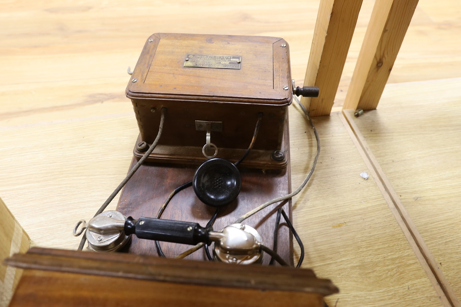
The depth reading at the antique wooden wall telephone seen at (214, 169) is 0.644 m.
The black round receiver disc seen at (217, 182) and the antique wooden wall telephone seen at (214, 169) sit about 0.019 m from each other.
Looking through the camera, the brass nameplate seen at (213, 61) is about 0.672 m away.
